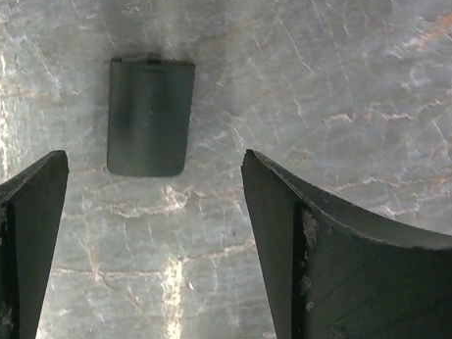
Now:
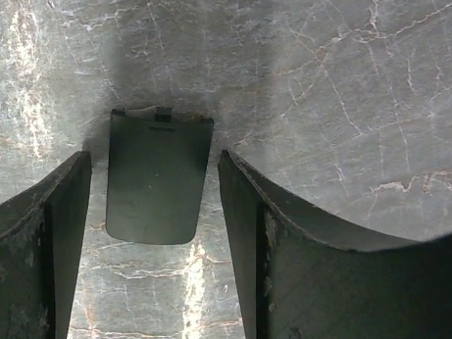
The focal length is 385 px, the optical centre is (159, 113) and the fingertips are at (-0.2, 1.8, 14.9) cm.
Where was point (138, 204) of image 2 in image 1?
[135, 141]
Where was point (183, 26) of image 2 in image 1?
out of view
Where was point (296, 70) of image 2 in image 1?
[258, 20]
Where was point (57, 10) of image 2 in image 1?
out of view
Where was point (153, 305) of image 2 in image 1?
[149, 242]
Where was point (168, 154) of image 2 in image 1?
[159, 93]
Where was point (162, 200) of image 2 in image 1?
[155, 136]
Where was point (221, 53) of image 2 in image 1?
[198, 8]
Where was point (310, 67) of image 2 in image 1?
[268, 17]
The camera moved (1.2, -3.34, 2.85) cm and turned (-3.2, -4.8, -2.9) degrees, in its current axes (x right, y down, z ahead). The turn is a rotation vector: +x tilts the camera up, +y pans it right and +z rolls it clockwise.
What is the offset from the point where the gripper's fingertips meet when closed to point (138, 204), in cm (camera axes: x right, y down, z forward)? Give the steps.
Match in image 1: (135, 141)
Lens distortion: small
With the camera's turn undone = (135, 141) rotated by (3.2, 4.8, 2.9) degrees = (166, 119)
Disparity in y = 119 − 204 = -85 px
Pixels from centre = 119 − 113 = 6 px
Depth = (focal length × move down − pixels from centre × move ahead) / disparity = (385 × (-3.34) − 6 × 2.85) / (-85) = (-1285.9 − 17.1) / (-85) = -1303 / (-85) = 15.3 cm
Right of the camera = (x − centre x) × depth / focal length = (138 − 159) × 15.3 / 385 = -0.8 cm
Down from the camera = (y − centre y) × depth / focal length = (204 − 113) × 15.3 / 385 = 3.6 cm
Offset = (right, down, depth) − fingertips = (-0.8, 3.6, 15.3) − (-0.2, 1.8, 14.9) = (-0.6, 1.8, 0.4) cm
Would closing now pinch that exact spot? maybe
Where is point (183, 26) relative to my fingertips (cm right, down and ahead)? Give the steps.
Match in image 1: out of view, so can't triangulate
Depth ≈ 13.3 cm
Right of the camera = (x − centre x) × depth / focal length = (183 − 159) × 13.3 / 385 = 0.8 cm
Down from the camera = (y − centre y) × depth / focal length = (26 − 113) × 13.3 / 385 = -3.0 cm
Offset = (right, down, depth) − fingertips = (0.8, -3.0, 13.3) − (-0.2, 1.8, 14.9) = (1.0, -4.8, -1.6) cm
Would closing now pinch that exact spot? no
